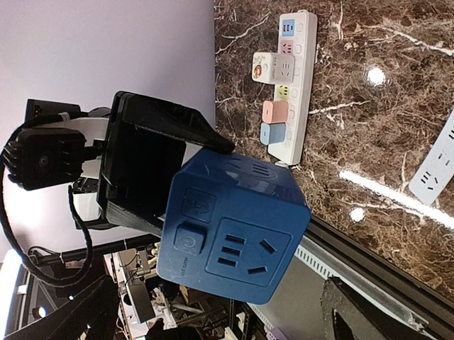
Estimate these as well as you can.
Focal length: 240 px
Operator: How much up or down, in gripper terms, separates the jaws' aim from the white power strip at 296,26? Use a full sentence.
Robot: In the end effector frame, the vertical misalignment between the approach axis and the white power strip at 296,26 is 16.2 centimetres up.
Operator: How far is it, along the gripper's heading, from the fingertips to the white power strip at 296,26? Use a full sentence.
Robot: Projected onto the approach axis, the distance from the fingertips to the white power strip at 296,26 comes to 38.9 centimetres.
Operator: Is the coloured power strip at 282,131 leftwards compared to the claw?
Robot: no
Operator: which way to nudge the arm for the white power strip at 296,26, left or right
Use a full sentence.
Robot: Aligning the TCP with the white power strip at 296,26 requires a shift to the right.
Operator: How far in front of the end effector tip, along its axis, is the coloured power strip at 282,131? Use a full sentence.
Robot: The forward distance from the fingertips along the approach axis to the coloured power strip at 282,131 is 39.1 centimetres.
